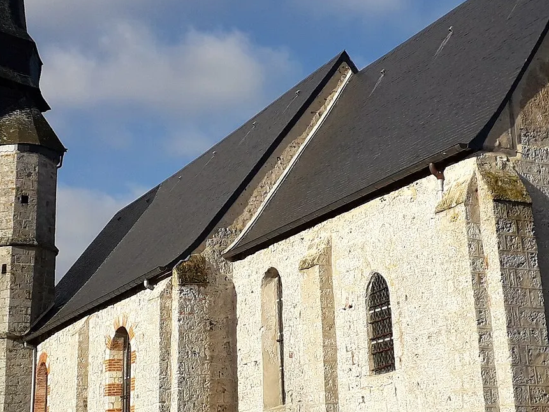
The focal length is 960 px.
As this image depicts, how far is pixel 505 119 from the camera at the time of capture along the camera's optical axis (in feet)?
40.8

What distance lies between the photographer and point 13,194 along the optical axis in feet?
82.0

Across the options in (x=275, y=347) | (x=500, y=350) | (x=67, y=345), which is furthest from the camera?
(x=67, y=345)

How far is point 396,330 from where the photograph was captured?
13.1m

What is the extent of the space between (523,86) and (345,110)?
6.20m

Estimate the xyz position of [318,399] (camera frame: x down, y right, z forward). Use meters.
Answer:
(2.81, 0.65, 14.23)

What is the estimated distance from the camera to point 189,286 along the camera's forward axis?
1692cm

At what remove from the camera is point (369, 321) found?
13.8 m

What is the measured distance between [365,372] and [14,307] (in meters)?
13.2

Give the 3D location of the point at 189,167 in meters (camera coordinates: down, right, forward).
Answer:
(-1.06, -2.30, 26.29)

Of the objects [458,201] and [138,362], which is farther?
[138,362]

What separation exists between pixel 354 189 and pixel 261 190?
177 inches

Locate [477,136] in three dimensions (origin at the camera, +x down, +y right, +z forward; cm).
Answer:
(-87, 254, 1197)

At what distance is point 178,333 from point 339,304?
353cm

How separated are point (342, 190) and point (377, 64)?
5486mm

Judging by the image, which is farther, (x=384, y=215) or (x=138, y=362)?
(x=138, y=362)

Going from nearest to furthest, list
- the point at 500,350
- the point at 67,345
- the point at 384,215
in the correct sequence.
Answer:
the point at 500,350, the point at 384,215, the point at 67,345

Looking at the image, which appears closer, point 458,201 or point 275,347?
point 458,201

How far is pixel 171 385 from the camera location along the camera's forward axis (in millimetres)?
16516

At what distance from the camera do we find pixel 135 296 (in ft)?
61.3

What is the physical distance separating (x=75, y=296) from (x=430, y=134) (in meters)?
12.8

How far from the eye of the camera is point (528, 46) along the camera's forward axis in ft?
42.6

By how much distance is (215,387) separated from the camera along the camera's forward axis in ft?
55.0
